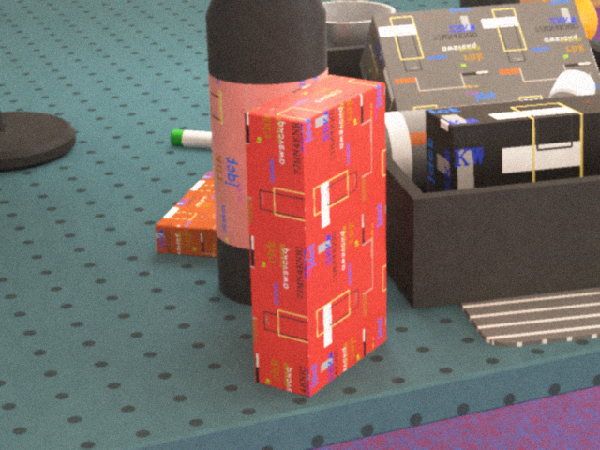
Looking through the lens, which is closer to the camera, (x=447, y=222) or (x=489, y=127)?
(x=447, y=222)

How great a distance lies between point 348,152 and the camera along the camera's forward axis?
0.83 metres

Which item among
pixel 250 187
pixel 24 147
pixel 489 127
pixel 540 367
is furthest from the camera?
pixel 24 147

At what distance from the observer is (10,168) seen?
1223 millimetres

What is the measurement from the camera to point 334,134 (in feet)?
2.67

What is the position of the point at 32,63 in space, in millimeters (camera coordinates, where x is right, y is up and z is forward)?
(-281, 170, 1554)

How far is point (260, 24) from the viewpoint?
2.936 ft

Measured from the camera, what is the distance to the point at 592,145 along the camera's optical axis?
1.01 m

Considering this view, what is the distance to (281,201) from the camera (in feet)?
2.66

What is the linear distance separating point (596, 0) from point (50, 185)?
467.3 centimetres

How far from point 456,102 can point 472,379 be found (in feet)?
1.15

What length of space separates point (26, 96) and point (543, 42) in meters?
0.52

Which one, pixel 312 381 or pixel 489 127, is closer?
pixel 312 381

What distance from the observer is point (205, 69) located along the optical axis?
1.51 m

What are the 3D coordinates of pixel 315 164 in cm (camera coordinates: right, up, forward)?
(0.8, 3.3, 80.3)

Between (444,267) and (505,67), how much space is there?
29.6cm

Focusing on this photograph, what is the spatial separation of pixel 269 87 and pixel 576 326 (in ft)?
0.79

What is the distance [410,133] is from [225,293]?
212mm

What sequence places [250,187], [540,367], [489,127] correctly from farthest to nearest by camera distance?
[489,127] → [540,367] → [250,187]

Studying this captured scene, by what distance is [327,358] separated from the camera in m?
0.85

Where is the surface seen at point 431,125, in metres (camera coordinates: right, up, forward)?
(0.092, 0.070, 1.034)

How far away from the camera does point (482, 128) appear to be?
0.99m

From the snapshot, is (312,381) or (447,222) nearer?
(312,381)
